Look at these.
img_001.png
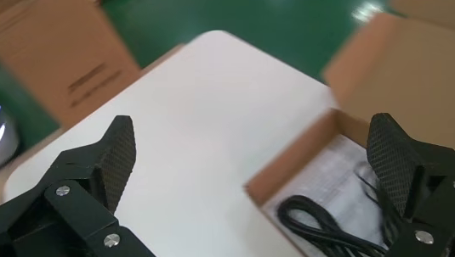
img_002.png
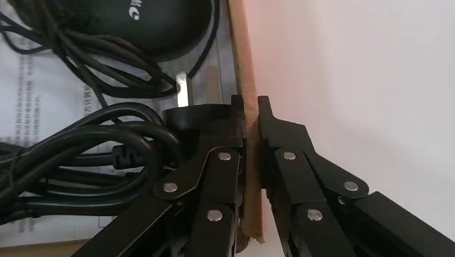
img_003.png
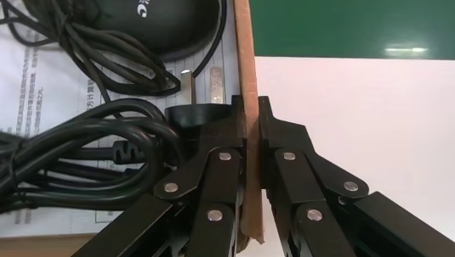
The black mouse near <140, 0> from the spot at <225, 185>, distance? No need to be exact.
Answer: 130 mm
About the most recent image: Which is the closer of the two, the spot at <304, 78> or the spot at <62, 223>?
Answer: the spot at <62, 223>
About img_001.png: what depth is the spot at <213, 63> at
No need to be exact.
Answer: 793 mm
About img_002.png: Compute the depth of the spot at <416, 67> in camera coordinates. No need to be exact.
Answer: 190 mm
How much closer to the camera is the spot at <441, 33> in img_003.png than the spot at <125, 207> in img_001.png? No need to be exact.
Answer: 272 mm
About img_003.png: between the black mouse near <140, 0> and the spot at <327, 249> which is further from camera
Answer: the black mouse near <140, 0>
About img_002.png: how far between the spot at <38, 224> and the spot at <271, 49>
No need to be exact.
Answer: 159 mm
